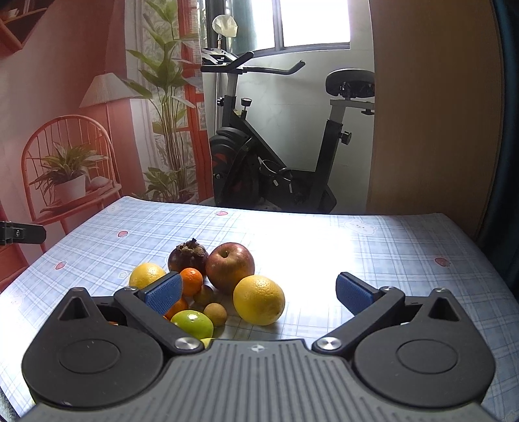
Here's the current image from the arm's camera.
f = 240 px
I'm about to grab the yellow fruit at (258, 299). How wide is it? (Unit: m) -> roughly 0.059m
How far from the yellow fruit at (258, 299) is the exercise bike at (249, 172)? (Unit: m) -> roughly 1.047m
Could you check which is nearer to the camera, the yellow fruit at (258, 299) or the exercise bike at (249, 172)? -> the yellow fruit
